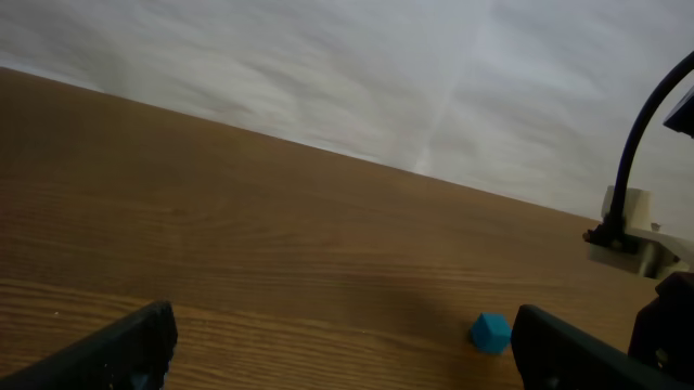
Tell me the sideways distance I'd have to cover to line up with the small blue cube.
(a) left: 13 centimetres (b) right: 13 centimetres

(b) right: 13 centimetres

Up-down offset from the TCP line to the small blue cube, per the wrist camera?
(a) down: 19 centimetres (b) up: 19 centimetres

(a) down: 19 centimetres

What's the distance to the small blue cube from the camera position?
(a) 33 centimetres (b) 21 centimetres (c) 86 centimetres (d) 54 centimetres

(a) 33 centimetres

